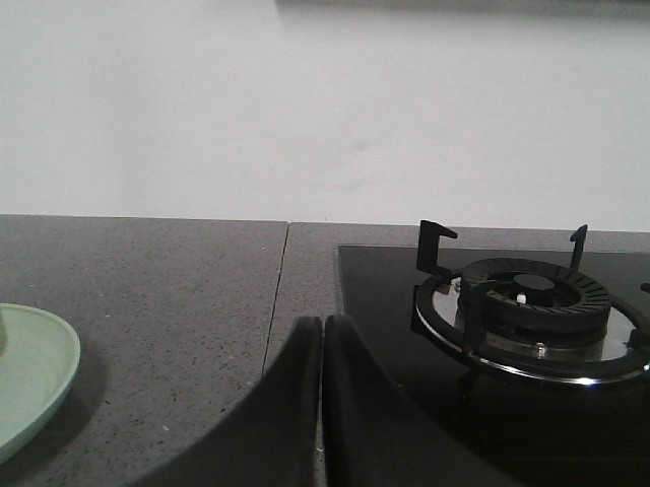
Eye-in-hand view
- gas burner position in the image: 528,305
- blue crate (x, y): not in the image
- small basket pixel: no small basket in view
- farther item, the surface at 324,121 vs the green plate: surface at 324,121
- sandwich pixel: not visible
